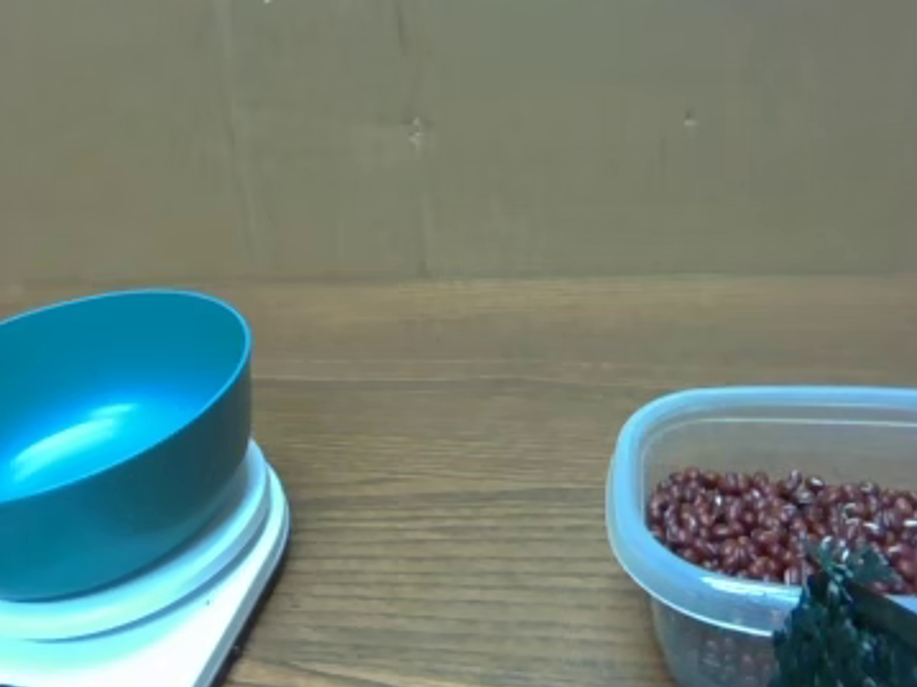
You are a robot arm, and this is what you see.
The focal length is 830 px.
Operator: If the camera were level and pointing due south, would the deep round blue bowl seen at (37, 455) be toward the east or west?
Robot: east
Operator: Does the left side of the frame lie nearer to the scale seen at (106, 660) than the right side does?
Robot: yes
